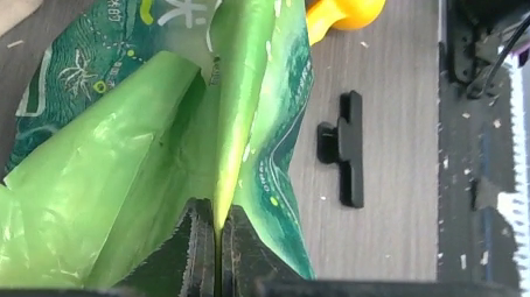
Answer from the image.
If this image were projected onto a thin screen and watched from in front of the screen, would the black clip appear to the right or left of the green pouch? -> right
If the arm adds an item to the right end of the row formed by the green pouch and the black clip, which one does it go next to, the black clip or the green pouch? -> the black clip
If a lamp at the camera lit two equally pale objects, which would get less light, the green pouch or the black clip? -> the black clip
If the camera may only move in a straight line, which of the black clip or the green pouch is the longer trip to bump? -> the black clip
